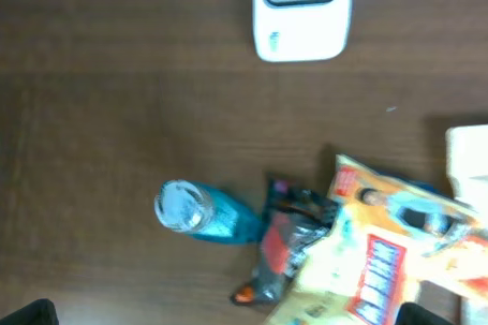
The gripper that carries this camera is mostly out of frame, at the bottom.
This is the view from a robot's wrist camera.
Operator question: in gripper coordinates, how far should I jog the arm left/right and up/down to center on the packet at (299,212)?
The in-plane displacement from the gripper axis to the packet at (299,212) amounts to 0.075 m right and 0.096 m down.
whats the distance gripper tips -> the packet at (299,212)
The gap between the jaw tips and the packet at (299,212) is about 0.273 m.
